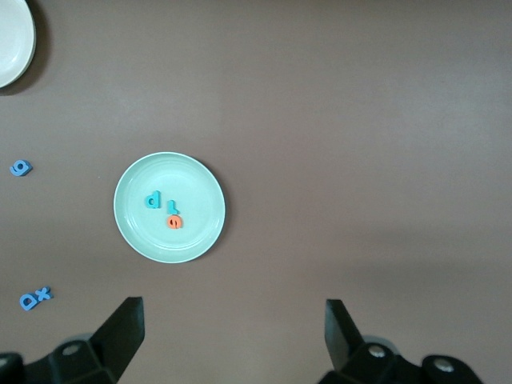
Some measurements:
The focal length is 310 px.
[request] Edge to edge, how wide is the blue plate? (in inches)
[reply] 7.8 inches
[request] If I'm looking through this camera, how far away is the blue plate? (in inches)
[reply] 21.9 inches
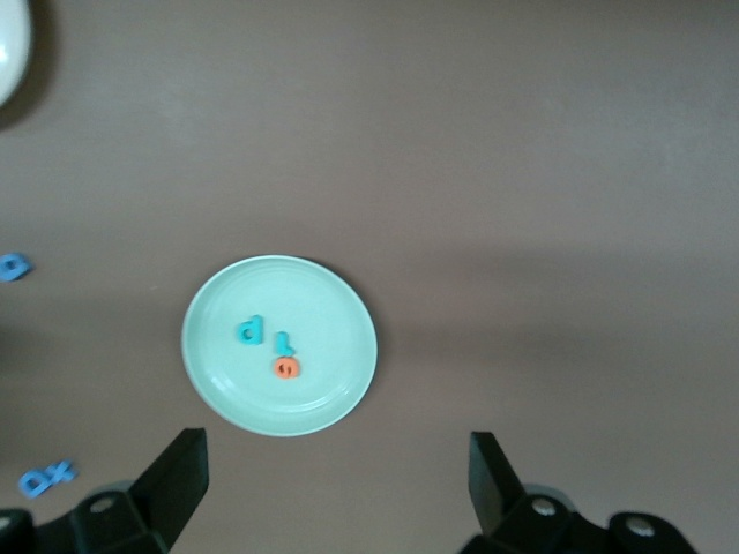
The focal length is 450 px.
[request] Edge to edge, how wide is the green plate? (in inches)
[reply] 7.9 inches
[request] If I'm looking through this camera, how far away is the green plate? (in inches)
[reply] 18.4 inches
